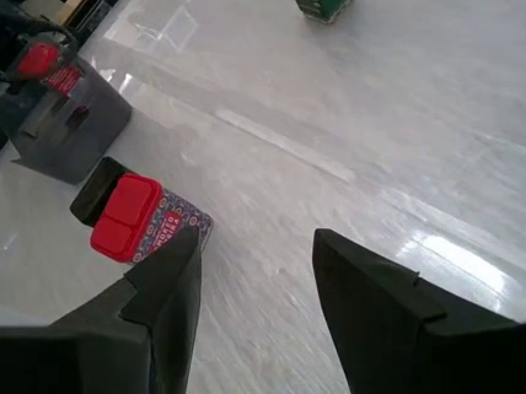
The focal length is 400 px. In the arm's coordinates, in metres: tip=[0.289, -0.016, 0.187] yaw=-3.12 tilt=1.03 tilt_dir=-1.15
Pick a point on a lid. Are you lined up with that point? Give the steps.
Lid: at (134, 198)
Where the gripper would land if lowered straight down: (404, 342)
Error right in the image ~ -0.156 m
Error up in the image ~ 0.104 m
Image right, in the arm's axes = (cos(yaw), sin(yaw)) = (cos(-3.12), sin(-3.12)) = (-1.000, -0.022)
Image up, in the arm's axes = (-sin(yaw), cos(yaw)) = (0.022, -1.000)
Move = error right * image right + error up * image up = -0.156 * (-1.000, -0.022) + 0.104 * (0.022, -1.000) = (0.158, -0.101) m
Goal = tip + move = (0.289, -0.016) + (0.158, -0.101) = (0.447, -0.117) m
Distance to move = sqrt(0.158**2 + (-0.101)**2) = 0.188 m
Lined up (within 0.02 m)? 0.188 >= 0.02, so no
